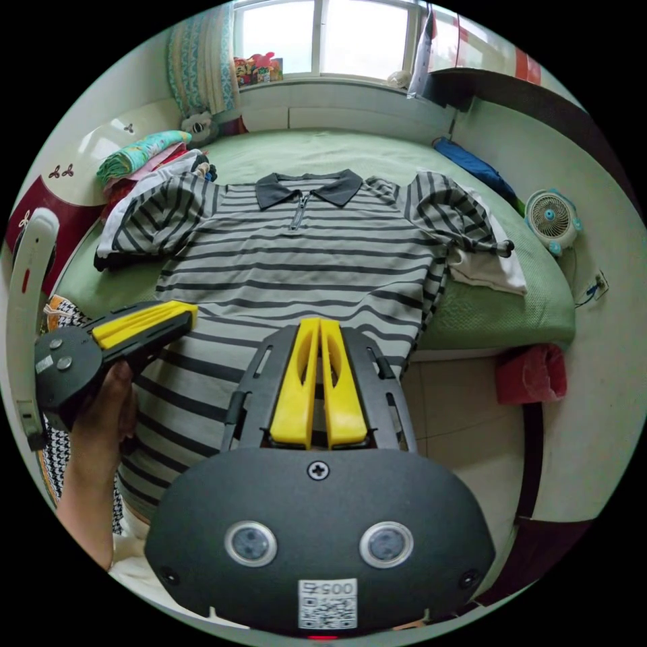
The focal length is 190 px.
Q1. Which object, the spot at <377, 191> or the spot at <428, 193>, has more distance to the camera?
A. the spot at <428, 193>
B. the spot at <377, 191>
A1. B. the spot at <377, 191>

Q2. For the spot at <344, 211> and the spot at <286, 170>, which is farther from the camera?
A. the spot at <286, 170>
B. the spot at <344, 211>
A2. A. the spot at <286, 170>

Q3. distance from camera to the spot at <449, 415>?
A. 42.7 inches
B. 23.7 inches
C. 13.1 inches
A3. B. 23.7 inches

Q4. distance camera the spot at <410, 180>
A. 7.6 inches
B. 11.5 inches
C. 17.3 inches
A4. C. 17.3 inches

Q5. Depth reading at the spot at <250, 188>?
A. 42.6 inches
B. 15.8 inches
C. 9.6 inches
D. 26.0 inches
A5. B. 15.8 inches

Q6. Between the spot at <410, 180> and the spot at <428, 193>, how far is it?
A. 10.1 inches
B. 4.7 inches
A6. A. 10.1 inches

